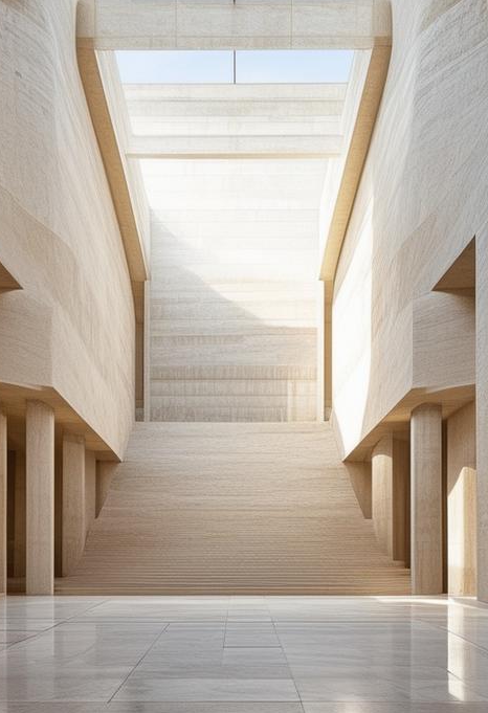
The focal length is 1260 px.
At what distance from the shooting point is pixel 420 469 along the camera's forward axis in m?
22.1

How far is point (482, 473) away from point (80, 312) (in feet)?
36.0

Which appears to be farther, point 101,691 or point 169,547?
point 169,547

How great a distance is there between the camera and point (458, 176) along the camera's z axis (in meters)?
16.9

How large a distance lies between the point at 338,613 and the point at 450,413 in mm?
9363

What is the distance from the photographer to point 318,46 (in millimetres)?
22194

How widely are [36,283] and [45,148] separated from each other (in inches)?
82.5

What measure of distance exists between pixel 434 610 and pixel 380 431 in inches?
511

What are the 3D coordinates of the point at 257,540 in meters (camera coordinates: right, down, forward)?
(0.28, 3.96, 27.68)

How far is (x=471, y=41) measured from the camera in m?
16.5

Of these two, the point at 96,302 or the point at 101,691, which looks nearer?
the point at 101,691

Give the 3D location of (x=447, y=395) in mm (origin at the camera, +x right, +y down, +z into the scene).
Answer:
(3200, 601, 19972)

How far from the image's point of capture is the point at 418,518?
22.1 metres

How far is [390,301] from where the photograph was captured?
77.2ft

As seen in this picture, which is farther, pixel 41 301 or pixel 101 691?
pixel 41 301

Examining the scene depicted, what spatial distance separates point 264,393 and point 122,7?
74.0 feet

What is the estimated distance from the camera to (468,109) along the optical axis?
16409 millimetres

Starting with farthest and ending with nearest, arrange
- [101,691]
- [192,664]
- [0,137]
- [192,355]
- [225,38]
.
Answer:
[192,355]
[225,38]
[0,137]
[192,664]
[101,691]

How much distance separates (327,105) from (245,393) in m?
14.5

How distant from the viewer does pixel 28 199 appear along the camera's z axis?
18523mm

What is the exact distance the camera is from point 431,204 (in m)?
18.9

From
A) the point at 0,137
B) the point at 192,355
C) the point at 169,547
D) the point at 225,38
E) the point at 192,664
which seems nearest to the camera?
the point at 192,664

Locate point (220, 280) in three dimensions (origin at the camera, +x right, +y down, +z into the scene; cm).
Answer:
(-83, -268, 4415)
